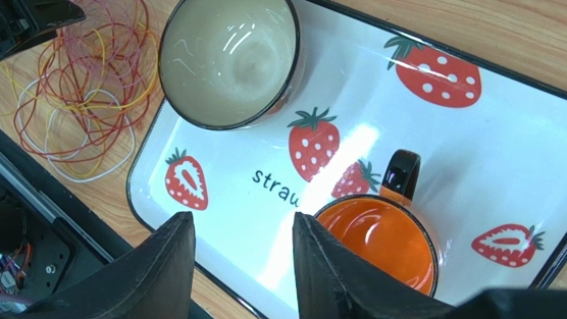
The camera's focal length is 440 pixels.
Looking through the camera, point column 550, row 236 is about 31 cm away.
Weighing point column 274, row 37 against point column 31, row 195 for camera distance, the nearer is point column 274, row 37.
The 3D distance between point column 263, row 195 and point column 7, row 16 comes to 28 cm.
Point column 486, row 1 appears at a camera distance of 35 cm.
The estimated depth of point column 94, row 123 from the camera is 49 cm.
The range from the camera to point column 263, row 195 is 40 cm.
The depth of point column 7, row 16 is 37 cm.
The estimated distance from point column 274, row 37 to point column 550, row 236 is 26 cm.
